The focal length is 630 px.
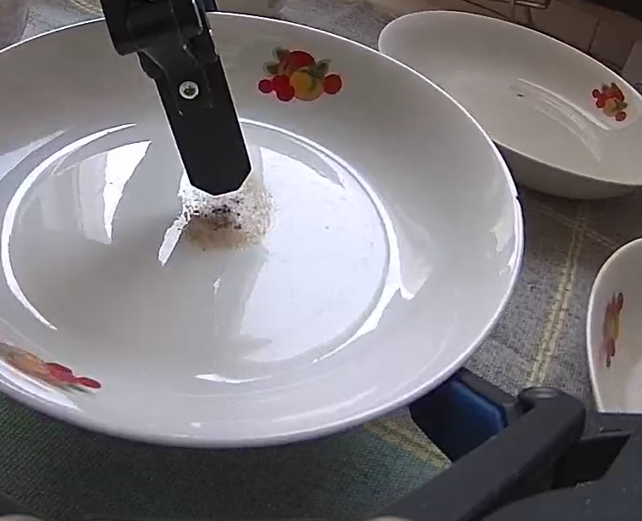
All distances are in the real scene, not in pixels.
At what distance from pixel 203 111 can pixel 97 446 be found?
98 mm

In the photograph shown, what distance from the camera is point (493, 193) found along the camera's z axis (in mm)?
166

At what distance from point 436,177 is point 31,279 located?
11.6cm

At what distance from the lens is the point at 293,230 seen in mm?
176

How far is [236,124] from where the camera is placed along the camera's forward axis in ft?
0.489

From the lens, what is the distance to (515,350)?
230 mm

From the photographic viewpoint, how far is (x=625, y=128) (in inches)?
13.97

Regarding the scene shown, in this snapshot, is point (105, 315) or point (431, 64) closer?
point (105, 315)

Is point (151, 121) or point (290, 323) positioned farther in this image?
point (151, 121)

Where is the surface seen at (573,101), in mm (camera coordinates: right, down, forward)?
(167, -97, 382)

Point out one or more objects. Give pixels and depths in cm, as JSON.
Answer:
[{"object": "brown stain", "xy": [202, 231], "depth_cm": 16.9}]

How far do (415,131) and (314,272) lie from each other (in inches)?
2.38

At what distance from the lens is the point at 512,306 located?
246 millimetres

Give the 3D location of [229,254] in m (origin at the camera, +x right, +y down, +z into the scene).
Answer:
(-0.024, -0.001, 0.166)

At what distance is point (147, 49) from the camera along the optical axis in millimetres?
132

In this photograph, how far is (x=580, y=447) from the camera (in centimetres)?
8.8

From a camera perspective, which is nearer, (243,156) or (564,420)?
(564,420)

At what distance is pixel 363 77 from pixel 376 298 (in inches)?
3.29
